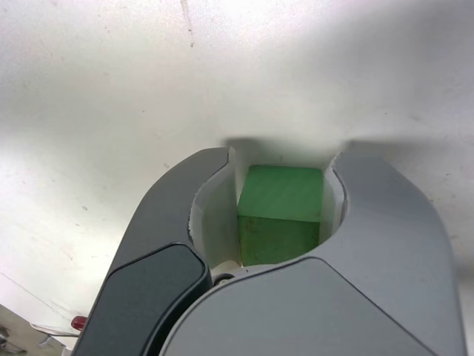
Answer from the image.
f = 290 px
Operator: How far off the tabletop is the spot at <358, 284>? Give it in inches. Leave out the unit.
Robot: 3.5
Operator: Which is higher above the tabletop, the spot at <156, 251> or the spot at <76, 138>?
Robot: spot at <156, 251>
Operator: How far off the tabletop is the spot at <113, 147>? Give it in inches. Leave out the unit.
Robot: 0.0
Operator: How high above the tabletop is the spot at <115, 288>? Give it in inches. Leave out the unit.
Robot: 3.8
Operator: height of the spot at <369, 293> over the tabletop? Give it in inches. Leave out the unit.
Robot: 3.6
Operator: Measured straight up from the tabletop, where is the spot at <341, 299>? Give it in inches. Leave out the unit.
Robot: 3.7
